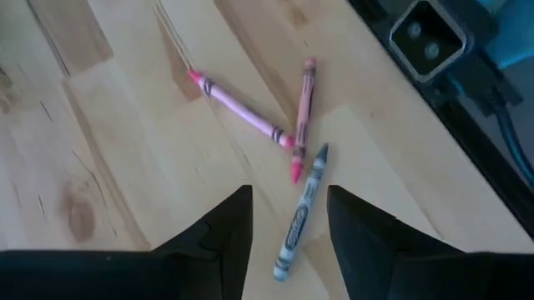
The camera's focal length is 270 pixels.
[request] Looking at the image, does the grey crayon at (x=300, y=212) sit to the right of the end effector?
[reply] Yes.
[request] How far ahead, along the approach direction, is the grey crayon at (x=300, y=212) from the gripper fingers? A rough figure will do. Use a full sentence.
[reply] The forward offset of the grey crayon at (x=300, y=212) from the gripper's fingertips along the gripper's pointing direction is 0.06 metres.
